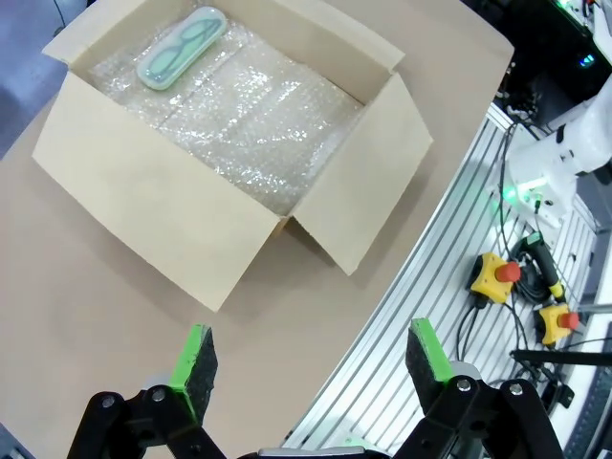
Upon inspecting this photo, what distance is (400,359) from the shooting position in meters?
0.59

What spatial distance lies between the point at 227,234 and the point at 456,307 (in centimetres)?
49.6

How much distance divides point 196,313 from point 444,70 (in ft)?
1.93

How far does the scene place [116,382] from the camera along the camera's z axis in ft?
1.22

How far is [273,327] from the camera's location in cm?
42.7

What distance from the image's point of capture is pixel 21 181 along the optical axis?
15.48 inches

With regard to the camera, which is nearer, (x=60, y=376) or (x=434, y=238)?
(x=60, y=376)

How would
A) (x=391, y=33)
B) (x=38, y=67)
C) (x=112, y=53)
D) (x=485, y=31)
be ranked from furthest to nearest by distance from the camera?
(x=38, y=67)
(x=485, y=31)
(x=391, y=33)
(x=112, y=53)

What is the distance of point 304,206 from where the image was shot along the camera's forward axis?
0.35m

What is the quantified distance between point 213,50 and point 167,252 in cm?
31.9

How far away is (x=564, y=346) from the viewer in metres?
0.68

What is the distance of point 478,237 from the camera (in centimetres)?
67.6

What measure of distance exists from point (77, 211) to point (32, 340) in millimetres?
196

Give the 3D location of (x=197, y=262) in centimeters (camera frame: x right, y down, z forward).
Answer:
(-11.8, 3.0, 36.4)

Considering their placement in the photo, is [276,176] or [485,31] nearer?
[276,176]

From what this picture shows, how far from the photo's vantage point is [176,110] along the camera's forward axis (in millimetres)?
441

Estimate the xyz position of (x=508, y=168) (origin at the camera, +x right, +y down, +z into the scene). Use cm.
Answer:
(48.3, -15.7, 72.0)

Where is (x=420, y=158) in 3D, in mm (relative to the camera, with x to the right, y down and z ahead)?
(162, -108, 465)

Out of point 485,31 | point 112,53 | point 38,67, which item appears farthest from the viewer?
point 38,67

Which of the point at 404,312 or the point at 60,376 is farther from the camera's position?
the point at 404,312

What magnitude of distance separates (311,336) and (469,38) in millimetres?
670

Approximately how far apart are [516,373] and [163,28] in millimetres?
965

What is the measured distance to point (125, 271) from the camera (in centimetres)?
40.4
